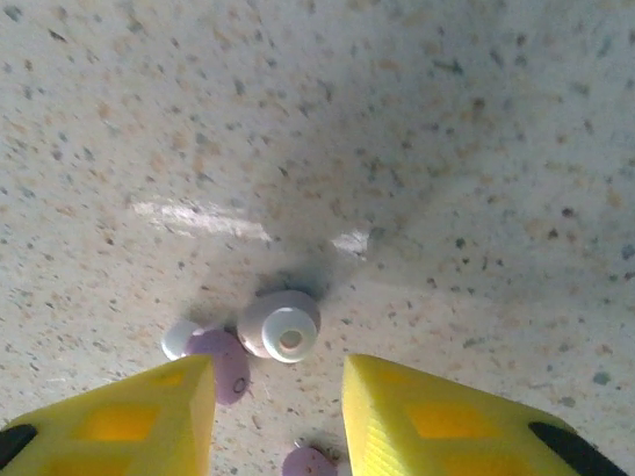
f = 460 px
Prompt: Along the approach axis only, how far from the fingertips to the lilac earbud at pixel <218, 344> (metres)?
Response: About 0.026 metres.

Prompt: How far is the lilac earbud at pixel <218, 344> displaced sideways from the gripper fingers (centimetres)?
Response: For the lilac earbud at pixel <218, 344>: 1.6 centimetres to the left.

